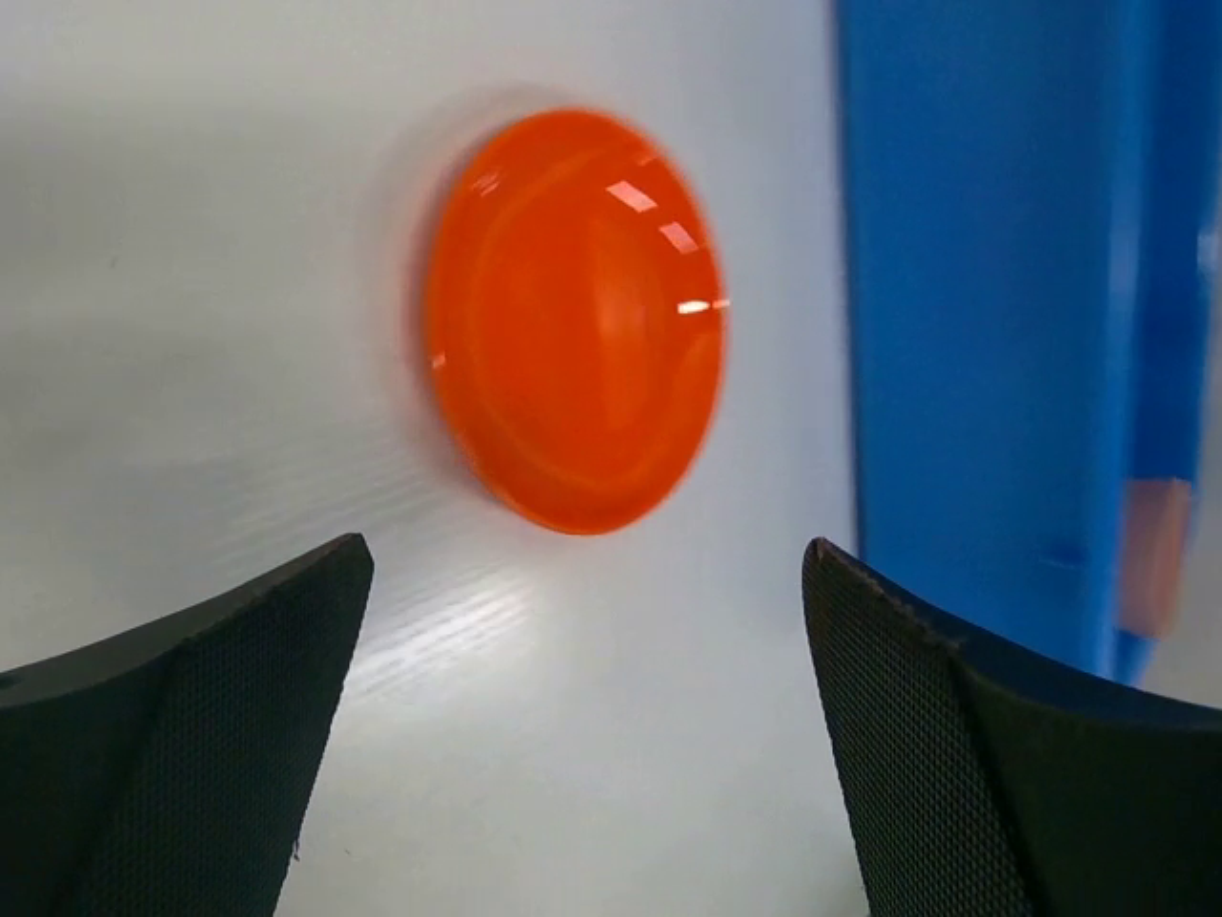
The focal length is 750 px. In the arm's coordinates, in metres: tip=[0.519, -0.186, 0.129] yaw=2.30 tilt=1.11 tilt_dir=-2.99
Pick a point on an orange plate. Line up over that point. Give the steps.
Orange plate: pixel (575, 316)
Spot straight below the gripper: (328, 512)
Gap right in the image ~ 0.093 m
Gap up in the image ~ 0.068 m
Image right, in the arm's axes = (cos(yaw), sin(yaw)) = (cos(2.30), sin(2.30)) = (-0.666, 0.746)
Image up, in the arm's axes = (-sin(yaw), cos(yaw)) = (-0.746, -0.666)
Move = gap right * image right + gap up * image up = 0.093 * (-0.666, 0.746) + 0.068 * (-0.746, -0.666) = (-0.113, 0.024) m
Target = tip + move = (0.519, -0.186) + (-0.113, 0.024) = (0.406, -0.162) m
Length of the move = sqrt((-0.113)**2 + 0.024**2) = 0.116 m
Already lined up (within 0.02 m)? 0.116 >= 0.02, so no
